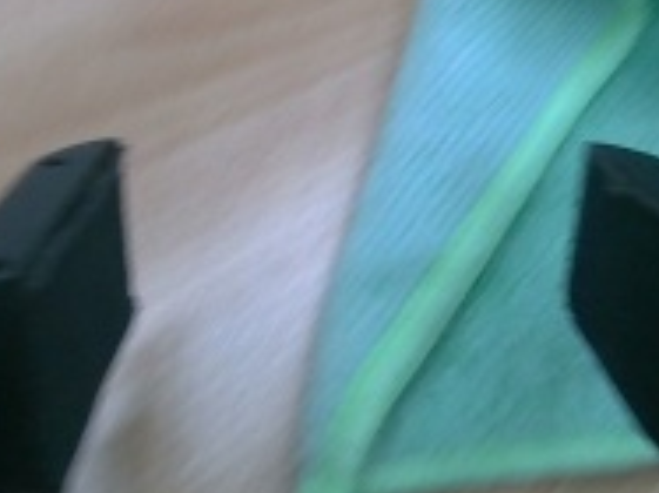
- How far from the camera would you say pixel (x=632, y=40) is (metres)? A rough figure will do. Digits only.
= 0.17
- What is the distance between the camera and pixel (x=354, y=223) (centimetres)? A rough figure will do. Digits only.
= 14
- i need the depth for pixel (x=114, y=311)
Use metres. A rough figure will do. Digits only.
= 0.10
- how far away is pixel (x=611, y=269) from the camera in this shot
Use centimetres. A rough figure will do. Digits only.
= 10
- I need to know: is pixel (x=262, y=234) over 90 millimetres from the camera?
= yes
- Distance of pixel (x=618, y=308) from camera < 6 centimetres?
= no
